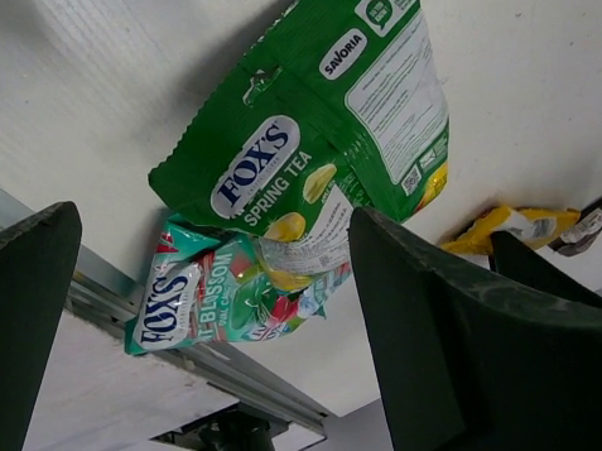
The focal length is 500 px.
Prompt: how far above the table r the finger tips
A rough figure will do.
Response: 7 centimetres.

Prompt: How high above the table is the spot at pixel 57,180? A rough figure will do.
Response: 0 centimetres.

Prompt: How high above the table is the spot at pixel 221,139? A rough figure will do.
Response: 3 centimetres.

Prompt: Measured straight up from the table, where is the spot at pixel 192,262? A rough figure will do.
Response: 2 centimetres.

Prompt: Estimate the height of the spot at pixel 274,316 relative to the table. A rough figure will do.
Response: 3 centimetres.

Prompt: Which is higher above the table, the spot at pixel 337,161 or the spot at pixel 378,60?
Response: The spot at pixel 337,161.

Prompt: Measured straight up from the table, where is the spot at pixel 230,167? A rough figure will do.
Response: 4 centimetres.

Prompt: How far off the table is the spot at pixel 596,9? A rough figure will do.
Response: 0 centimetres.

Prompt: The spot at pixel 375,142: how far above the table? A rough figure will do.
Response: 5 centimetres.

